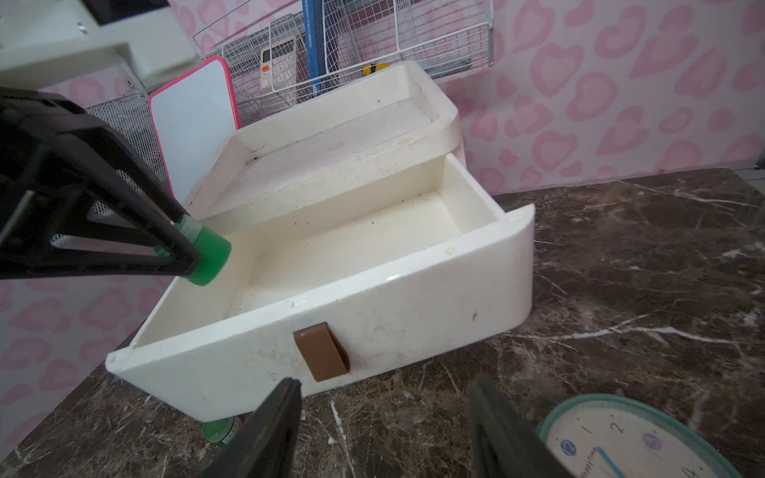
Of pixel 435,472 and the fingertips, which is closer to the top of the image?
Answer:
the fingertips
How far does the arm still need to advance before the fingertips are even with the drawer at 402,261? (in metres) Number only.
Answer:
0.060
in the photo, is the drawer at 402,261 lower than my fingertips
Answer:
no
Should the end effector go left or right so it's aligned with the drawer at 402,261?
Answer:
right
